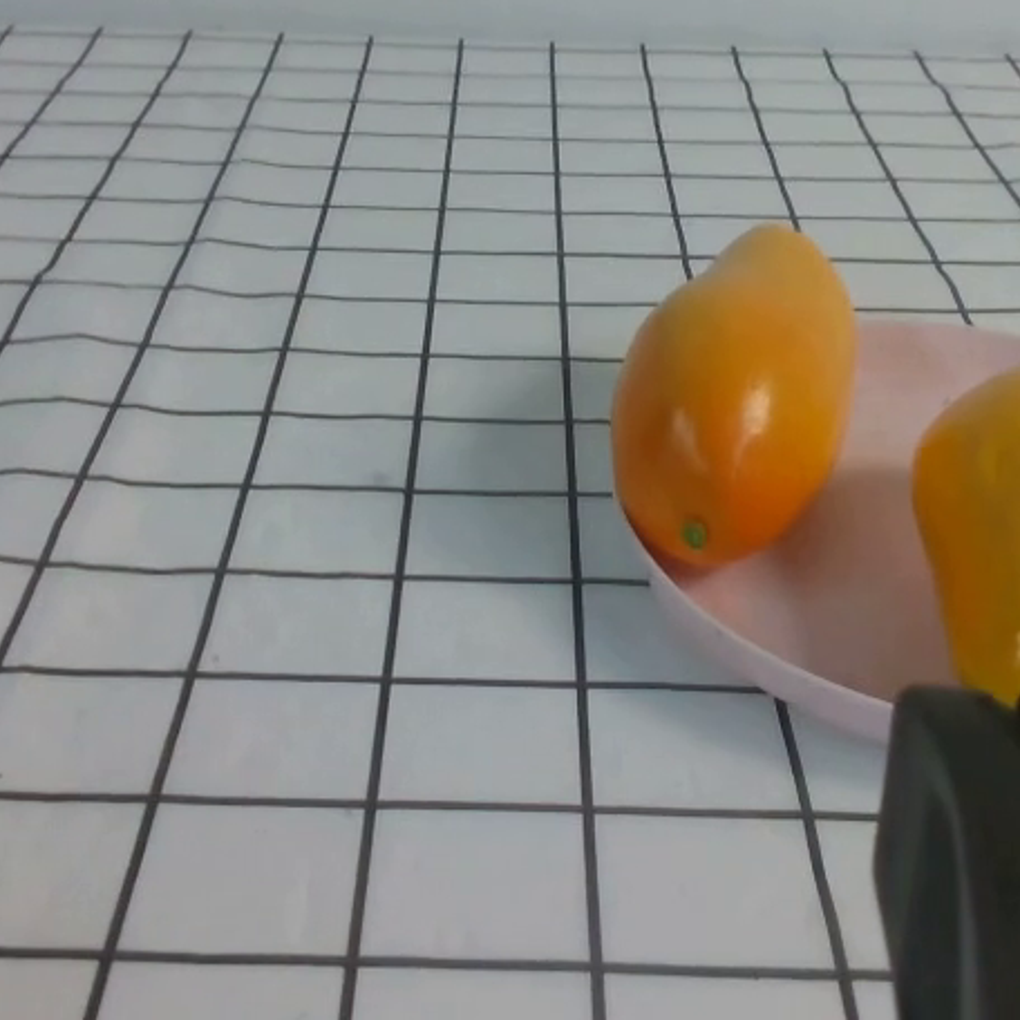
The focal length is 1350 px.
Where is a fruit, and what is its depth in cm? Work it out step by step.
Position in the image: (732, 394)
Edges: (626, 358), (843, 430)
Apparent size = √((843 - 626)² + (430 - 358)²) = 229 px
Actual size ≈ 5.9 cm
Depth = focal length · actual size / apparent size = 1350 · 5.9 / 229 = 34.8 cm
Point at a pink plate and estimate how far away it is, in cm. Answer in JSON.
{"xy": [828, 618], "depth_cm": 35.0}
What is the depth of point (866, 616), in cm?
35.1
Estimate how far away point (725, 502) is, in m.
0.330
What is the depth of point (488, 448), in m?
0.417
